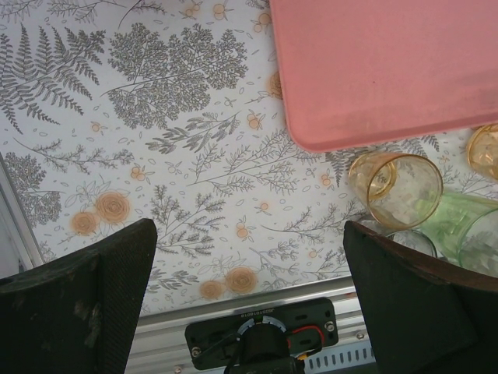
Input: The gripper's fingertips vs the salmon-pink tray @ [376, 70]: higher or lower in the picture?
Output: Lower
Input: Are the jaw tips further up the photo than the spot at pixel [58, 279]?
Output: Yes
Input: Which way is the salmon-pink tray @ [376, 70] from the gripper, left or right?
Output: Right
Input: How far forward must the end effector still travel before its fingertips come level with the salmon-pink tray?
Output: 227 millimetres
